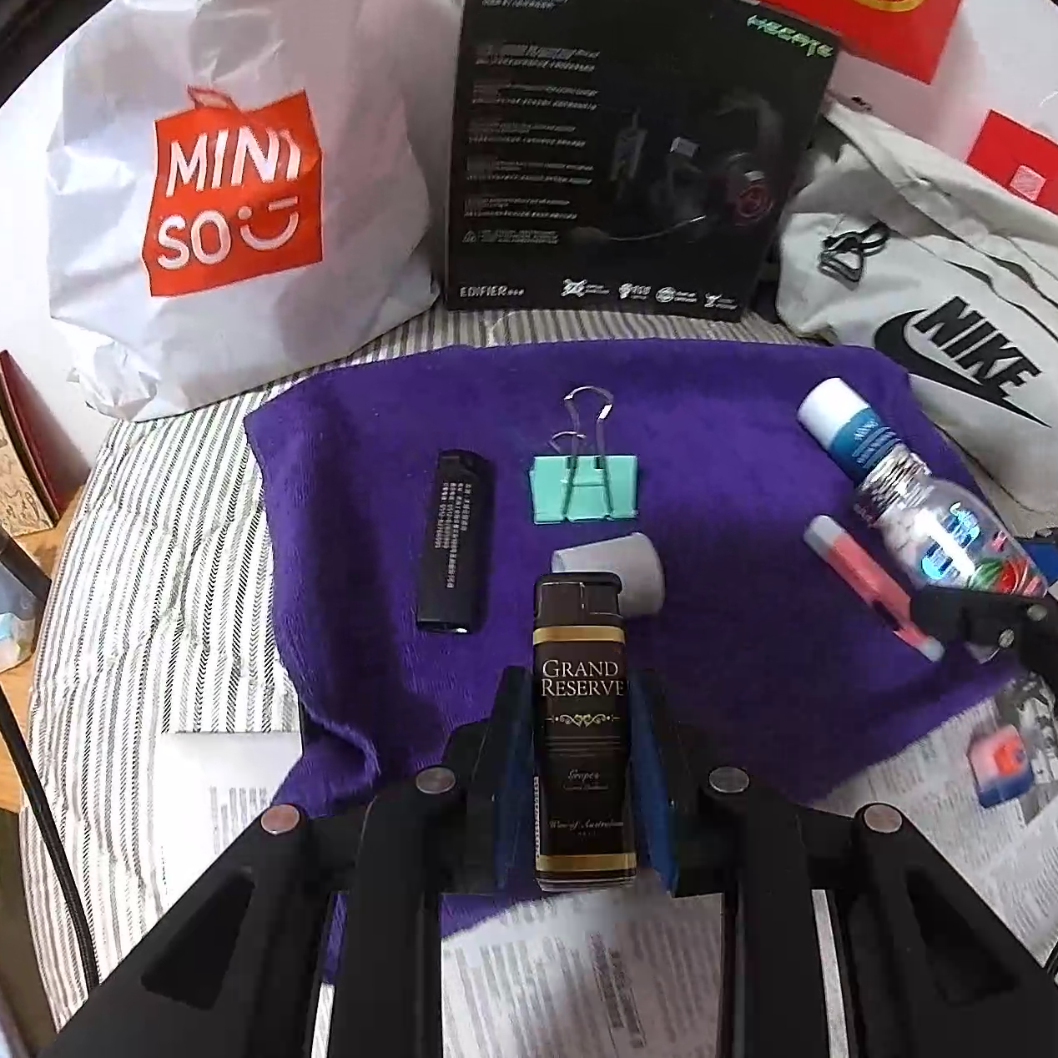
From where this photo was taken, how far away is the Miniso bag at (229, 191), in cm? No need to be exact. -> ~13 centimeters
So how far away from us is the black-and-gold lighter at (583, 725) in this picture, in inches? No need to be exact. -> ~4 inches
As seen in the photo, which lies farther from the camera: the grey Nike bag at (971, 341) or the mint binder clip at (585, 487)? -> The grey Nike bag
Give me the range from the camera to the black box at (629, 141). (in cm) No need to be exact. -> ~21 centimeters
